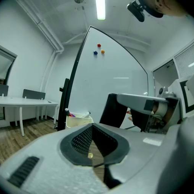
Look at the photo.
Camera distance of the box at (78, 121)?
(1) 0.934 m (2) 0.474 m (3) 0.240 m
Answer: 3
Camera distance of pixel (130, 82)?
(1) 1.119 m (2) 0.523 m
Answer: 2
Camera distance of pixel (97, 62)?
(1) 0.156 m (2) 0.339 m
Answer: 2
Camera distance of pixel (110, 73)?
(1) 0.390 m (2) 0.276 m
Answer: 1
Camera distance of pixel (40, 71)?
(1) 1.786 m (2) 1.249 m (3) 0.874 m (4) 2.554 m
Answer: 2
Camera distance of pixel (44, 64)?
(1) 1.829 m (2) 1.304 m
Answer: 2
